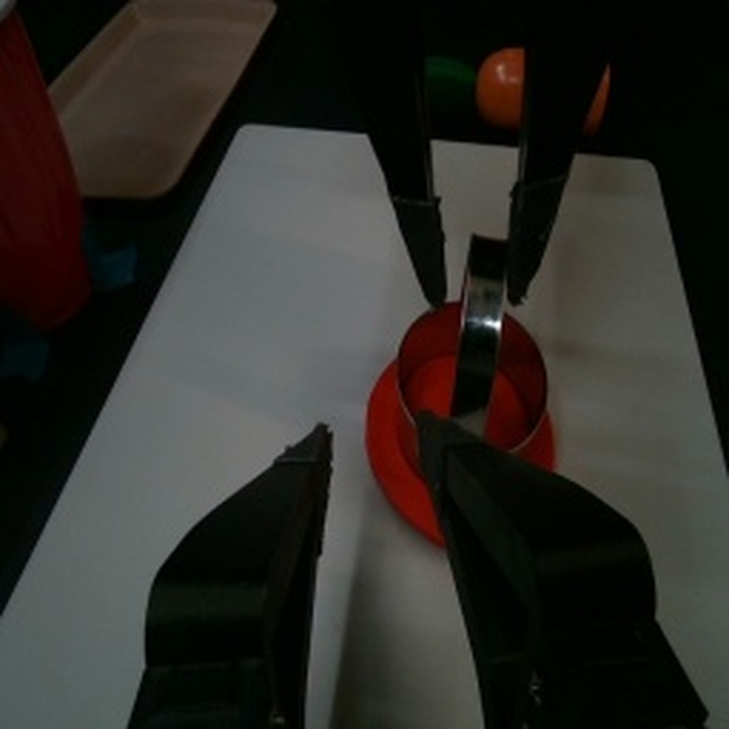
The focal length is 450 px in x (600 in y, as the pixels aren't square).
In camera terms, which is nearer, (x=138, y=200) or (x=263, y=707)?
(x=263, y=707)

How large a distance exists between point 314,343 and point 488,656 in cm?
14.5

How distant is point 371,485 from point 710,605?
12.7 cm

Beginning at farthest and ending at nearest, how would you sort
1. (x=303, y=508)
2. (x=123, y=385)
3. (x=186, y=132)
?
(x=186, y=132)
(x=123, y=385)
(x=303, y=508)

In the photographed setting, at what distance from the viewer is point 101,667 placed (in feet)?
0.52

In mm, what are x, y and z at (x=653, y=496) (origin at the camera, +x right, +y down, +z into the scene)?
(114, 38, 176)

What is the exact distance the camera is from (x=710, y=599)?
0.516ft

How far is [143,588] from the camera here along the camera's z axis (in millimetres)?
170

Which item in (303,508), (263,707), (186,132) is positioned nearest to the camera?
(263,707)

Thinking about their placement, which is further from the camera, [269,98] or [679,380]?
[269,98]

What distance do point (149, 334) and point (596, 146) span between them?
11.26 inches

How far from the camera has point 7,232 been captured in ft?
0.63

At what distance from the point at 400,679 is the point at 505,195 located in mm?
211

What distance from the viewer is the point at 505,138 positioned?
0.957 feet

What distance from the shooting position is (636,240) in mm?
243

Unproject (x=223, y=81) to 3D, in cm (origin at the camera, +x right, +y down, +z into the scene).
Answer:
(-11.3, -17.1, 34.7)

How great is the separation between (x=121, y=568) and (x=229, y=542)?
124 mm

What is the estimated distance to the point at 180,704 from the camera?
0.07m

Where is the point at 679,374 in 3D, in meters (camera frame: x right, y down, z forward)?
(0.142, 0.001, 0.200)

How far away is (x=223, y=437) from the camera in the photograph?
0.653 ft

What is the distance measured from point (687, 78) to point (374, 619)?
0.36 meters

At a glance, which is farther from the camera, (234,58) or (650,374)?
(234,58)

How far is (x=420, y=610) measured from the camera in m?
0.16
